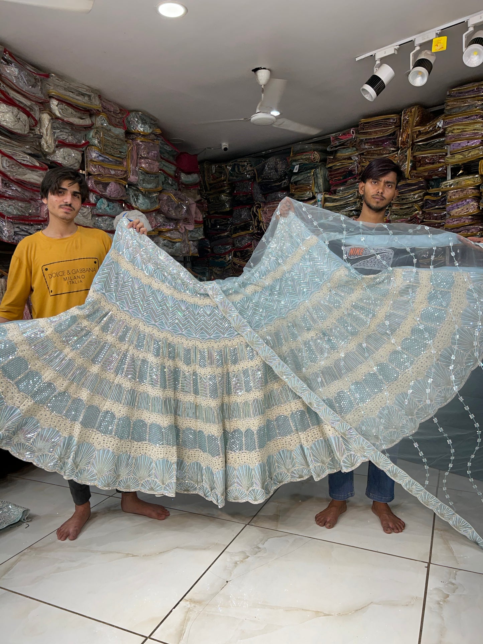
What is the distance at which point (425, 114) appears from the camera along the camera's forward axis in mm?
3814

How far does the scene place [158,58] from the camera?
2.95 metres

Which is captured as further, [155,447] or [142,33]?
[142,33]

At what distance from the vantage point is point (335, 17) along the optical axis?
2.55 m

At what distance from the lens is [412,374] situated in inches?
63.7

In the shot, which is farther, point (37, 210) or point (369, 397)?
point (37, 210)

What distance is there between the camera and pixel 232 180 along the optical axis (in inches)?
199

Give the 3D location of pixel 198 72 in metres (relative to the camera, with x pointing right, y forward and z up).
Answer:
(-0.30, 3.12, 1.73)

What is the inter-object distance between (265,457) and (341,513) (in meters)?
0.48

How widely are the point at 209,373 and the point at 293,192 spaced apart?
339cm

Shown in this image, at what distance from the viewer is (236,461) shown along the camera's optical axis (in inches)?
64.1

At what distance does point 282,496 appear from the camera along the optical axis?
203 cm

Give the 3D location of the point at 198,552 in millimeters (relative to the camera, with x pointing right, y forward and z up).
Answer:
(-153, 1597, -817)

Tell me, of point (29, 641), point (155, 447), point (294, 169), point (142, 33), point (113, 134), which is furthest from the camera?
point (294, 169)

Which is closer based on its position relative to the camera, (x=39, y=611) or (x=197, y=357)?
(x=39, y=611)

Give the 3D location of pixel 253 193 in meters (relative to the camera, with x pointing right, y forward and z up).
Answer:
(0.14, 4.93, 1.41)

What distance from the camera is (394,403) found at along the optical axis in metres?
1.61

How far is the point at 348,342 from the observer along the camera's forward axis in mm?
1694

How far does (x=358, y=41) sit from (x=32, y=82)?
206cm

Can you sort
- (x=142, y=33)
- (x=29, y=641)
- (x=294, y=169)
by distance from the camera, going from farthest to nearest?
(x=294, y=169), (x=142, y=33), (x=29, y=641)

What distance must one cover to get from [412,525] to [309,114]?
11.2 feet

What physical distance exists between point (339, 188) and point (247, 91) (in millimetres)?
1388

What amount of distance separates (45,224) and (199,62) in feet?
4.87
